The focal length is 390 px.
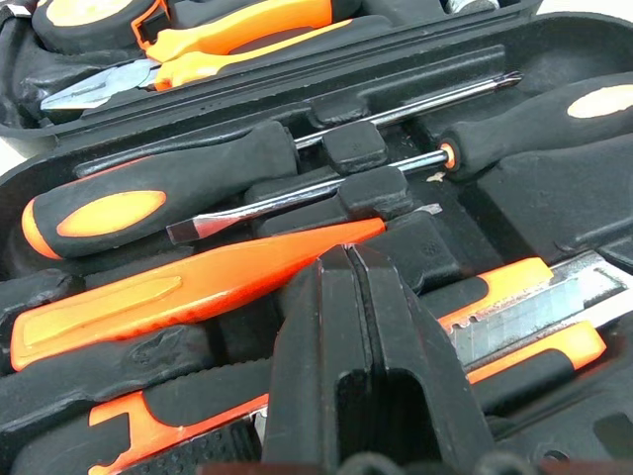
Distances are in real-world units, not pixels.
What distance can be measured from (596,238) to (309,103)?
10.0 cm

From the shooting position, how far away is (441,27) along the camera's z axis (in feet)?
0.51

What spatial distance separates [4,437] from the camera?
3.29 inches

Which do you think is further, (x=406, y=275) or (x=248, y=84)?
(x=248, y=84)

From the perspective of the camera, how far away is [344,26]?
0.16 meters

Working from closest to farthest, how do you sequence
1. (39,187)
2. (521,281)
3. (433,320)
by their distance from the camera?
(433,320), (521,281), (39,187)

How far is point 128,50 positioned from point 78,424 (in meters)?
0.15

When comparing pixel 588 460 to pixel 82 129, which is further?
pixel 82 129

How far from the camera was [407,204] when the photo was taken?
113mm

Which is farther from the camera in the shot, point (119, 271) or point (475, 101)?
point (475, 101)

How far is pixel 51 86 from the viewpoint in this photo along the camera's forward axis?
0.16 m

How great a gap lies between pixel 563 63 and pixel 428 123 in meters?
0.07

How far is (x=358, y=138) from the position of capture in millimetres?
129

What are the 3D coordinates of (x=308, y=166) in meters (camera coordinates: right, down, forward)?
(-0.003, -0.024, 0.132)

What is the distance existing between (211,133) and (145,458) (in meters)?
0.10

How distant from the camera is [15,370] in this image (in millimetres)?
96

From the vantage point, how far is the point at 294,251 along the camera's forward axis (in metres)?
0.11

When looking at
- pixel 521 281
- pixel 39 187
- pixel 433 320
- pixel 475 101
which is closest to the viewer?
pixel 433 320

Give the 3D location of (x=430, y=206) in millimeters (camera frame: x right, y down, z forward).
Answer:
(34, -10, 117)

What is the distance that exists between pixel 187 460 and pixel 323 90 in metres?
0.12

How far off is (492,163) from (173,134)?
0.349ft

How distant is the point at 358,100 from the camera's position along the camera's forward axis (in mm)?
141

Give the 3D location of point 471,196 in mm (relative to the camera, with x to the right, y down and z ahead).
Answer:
(48, -14, 123)
